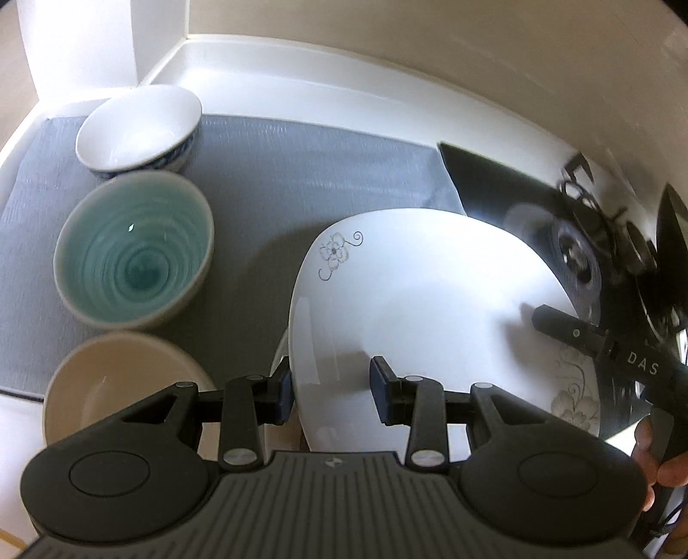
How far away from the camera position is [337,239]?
0.184 metres

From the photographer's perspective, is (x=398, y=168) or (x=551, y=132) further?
(x=551, y=132)

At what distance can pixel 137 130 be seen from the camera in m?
0.240

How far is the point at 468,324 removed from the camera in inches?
7.78

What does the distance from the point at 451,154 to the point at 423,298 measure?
0.942 ft

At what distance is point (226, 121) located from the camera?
304mm

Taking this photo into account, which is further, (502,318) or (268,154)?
(268,154)

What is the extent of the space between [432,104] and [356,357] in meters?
0.422

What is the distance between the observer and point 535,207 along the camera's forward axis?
1.292ft

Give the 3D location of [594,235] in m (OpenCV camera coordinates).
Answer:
(0.467, -0.090, 0.433)

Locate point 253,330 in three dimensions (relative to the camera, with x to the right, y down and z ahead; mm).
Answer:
(-62, 33, 231)

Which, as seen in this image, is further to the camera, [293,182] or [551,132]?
[551,132]

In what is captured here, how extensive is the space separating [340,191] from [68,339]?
283 millimetres

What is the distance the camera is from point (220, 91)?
33.5 cm

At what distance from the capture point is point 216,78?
1.141 feet

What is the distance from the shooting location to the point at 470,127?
441mm

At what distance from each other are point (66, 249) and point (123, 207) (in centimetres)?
5.9

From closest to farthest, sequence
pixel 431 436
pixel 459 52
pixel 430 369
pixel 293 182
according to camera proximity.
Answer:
pixel 431 436, pixel 430 369, pixel 293 182, pixel 459 52

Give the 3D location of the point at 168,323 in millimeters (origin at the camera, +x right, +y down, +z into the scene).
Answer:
(-126, 28, 215)

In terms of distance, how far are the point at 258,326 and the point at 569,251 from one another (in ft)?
1.210

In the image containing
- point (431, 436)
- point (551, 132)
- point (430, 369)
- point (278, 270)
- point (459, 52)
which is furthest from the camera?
point (551, 132)

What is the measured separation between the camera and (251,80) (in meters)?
0.358

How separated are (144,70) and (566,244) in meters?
0.537
